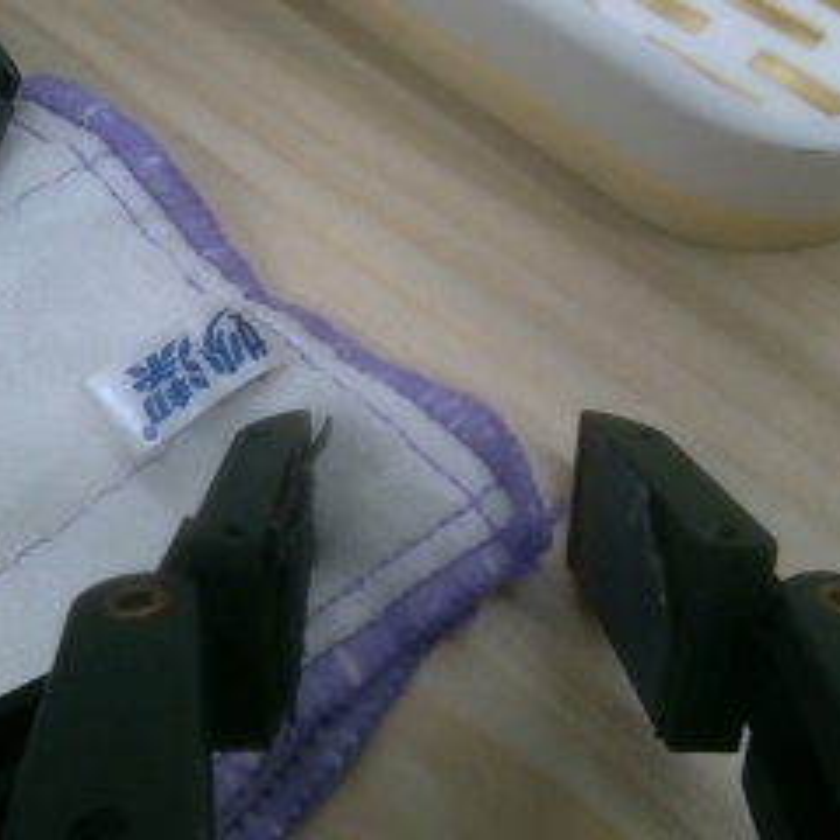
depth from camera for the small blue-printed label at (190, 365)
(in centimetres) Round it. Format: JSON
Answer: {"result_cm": 11}
